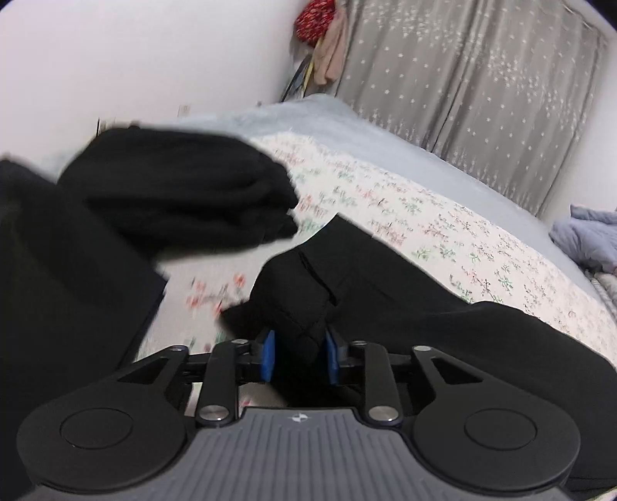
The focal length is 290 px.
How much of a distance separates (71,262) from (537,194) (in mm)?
2783

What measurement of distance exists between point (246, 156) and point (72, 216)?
6.49 inches

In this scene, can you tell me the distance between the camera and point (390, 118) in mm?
1985

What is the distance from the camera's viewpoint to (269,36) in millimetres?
1470

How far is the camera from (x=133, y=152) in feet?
0.706

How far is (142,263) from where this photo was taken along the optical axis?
137mm

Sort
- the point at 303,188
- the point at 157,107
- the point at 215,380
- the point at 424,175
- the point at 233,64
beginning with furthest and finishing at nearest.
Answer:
1. the point at 233,64
2. the point at 157,107
3. the point at 424,175
4. the point at 303,188
5. the point at 215,380

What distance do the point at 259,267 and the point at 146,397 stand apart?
158mm

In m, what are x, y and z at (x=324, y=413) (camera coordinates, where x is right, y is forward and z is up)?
(0.005, 0.060, -0.036)

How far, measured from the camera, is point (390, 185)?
48.9 cm

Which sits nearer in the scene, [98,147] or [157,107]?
[98,147]

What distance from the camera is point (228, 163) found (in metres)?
0.230

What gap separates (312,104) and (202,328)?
111.5 centimetres

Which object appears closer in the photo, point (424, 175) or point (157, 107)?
point (424, 175)

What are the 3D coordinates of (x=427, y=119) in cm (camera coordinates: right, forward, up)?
(98.8, 187.9, 113.5)

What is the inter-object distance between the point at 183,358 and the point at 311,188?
0.314m

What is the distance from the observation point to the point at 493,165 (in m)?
1.844

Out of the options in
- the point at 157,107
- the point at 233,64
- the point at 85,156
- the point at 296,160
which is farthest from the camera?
the point at 233,64

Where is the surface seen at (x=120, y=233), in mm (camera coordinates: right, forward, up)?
(-119, 156, 19)

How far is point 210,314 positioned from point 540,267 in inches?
26.22

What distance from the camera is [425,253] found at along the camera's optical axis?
338 millimetres

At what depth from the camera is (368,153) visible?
0.645 metres
